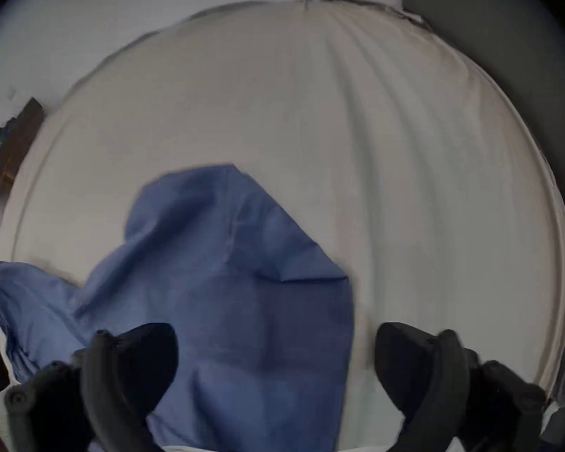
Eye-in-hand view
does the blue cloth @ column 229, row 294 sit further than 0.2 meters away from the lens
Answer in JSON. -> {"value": false}
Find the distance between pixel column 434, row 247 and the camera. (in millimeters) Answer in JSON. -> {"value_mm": 113}
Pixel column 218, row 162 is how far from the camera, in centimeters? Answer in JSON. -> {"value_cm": 15.0}
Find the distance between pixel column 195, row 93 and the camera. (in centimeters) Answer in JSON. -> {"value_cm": 19.4}
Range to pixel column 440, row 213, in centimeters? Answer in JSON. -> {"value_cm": 12.1}
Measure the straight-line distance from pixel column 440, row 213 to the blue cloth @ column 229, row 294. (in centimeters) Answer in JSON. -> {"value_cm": 16.1}
